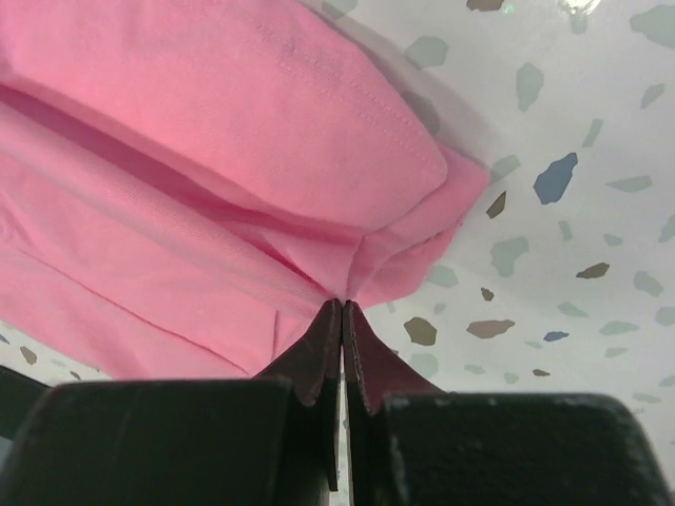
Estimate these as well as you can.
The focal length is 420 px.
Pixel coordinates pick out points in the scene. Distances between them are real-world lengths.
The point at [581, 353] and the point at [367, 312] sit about 0.11 metres from each other.
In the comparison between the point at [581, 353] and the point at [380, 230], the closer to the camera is the point at [380, 230].
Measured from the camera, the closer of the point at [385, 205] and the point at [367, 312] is the point at [385, 205].
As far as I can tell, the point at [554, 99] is 0.14 metres from the camera.
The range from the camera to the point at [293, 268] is 0.19 metres.
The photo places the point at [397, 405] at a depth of 0.03 metres.
